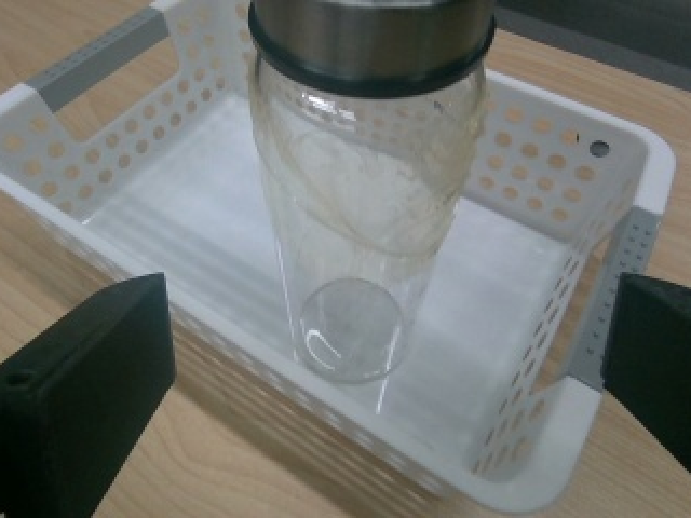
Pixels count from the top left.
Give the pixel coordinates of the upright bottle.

366,206

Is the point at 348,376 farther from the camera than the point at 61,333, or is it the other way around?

point at 348,376

